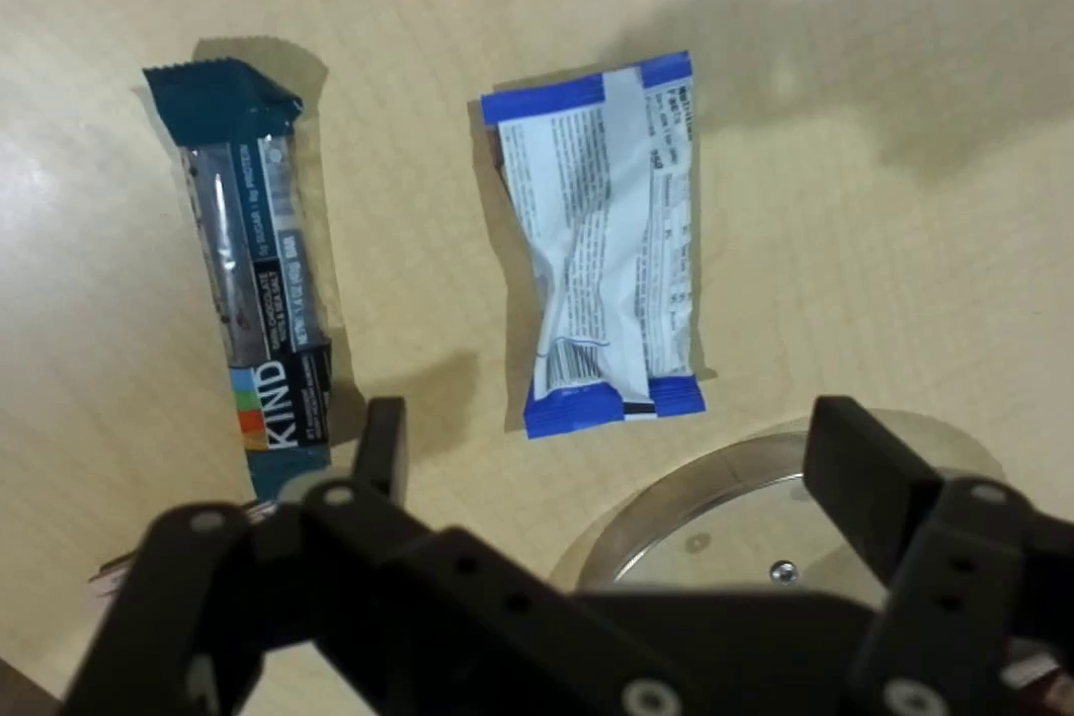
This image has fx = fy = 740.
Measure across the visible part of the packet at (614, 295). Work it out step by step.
Physical size ≈ 13.2 cm
Endpoints: (585, 77), (631, 419)
Apparent size = sqrt((631 - 585)^2 + (419 - 77)^2) = 345 px
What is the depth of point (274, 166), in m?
0.240
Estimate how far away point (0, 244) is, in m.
0.261
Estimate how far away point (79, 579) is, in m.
0.335
